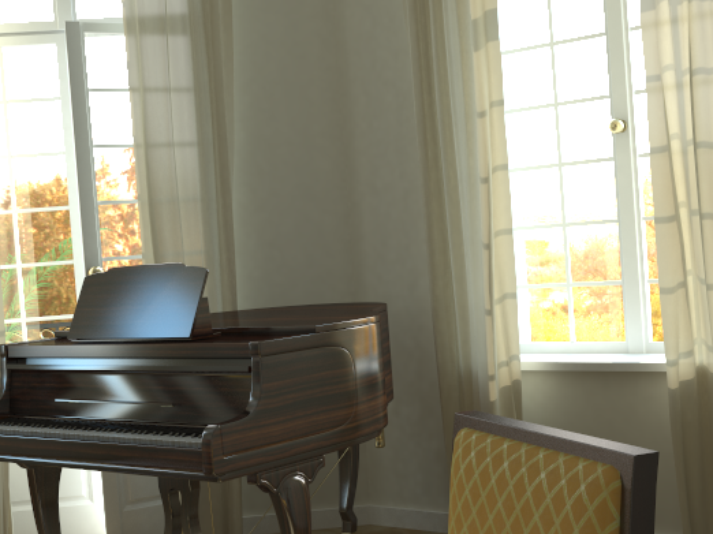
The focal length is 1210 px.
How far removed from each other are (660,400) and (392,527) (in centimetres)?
166

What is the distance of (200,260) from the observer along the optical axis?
6.08 meters

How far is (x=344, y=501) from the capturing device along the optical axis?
577 cm

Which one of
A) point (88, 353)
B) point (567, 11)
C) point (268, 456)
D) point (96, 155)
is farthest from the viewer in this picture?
point (96, 155)

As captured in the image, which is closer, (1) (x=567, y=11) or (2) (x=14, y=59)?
(1) (x=567, y=11)

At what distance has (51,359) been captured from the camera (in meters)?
4.84

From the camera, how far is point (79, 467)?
14.2ft

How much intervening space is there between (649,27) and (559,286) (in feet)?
4.64

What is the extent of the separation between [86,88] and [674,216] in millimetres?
3027

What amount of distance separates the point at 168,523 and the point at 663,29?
2833 millimetres

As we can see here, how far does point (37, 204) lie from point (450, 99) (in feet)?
7.60

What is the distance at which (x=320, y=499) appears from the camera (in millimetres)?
6288

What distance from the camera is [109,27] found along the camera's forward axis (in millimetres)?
6264

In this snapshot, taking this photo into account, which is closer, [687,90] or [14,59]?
[687,90]

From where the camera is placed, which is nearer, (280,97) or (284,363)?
(284,363)

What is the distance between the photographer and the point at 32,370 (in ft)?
16.0

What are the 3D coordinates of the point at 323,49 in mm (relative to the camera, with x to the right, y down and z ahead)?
(-172, -1119, 6270)

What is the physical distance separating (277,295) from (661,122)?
2.23 metres

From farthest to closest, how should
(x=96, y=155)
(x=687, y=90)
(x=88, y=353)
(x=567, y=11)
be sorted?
(x=96, y=155), (x=567, y=11), (x=687, y=90), (x=88, y=353)

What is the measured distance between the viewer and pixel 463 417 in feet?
8.09

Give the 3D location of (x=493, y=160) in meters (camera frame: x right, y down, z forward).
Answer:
(0.62, -0.48, 5.49)

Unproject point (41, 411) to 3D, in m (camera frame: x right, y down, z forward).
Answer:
(-1.25, 0.57, 4.80)

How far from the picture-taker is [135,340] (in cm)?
453
